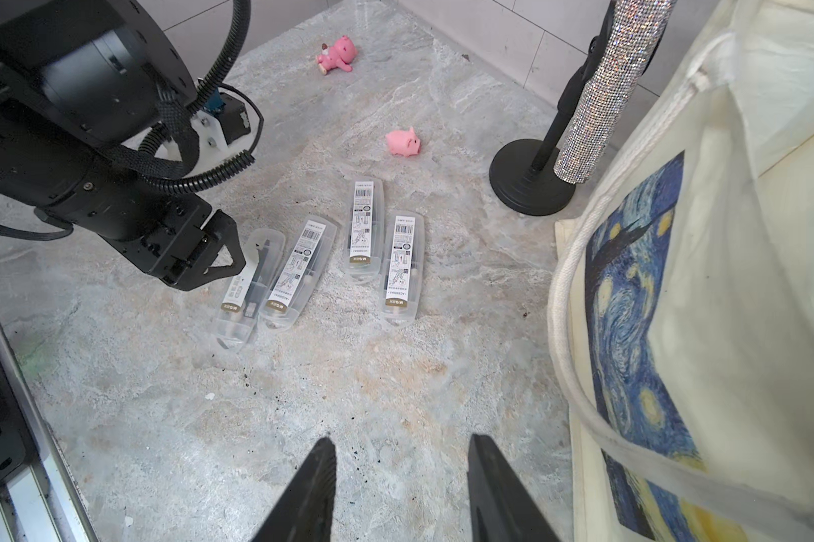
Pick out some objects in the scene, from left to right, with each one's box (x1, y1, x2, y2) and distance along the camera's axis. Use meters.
- clear plastic case: [215, 228, 285, 350], 0.388 m
- clear plastic case: [258, 215, 338, 331], 0.408 m
- pink toy figurine: [317, 35, 357, 75], 0.551 m
- clear plastic case: [344, 177, 385, 283], 0.407 m
- clear plastic case: [379, 210, 425, 327], 0.387 m
- pink toy figurine: [386, 128, 421, 156], 0.479 m
- black round-base stand: [489, 139, 576, 216], 0.443 m

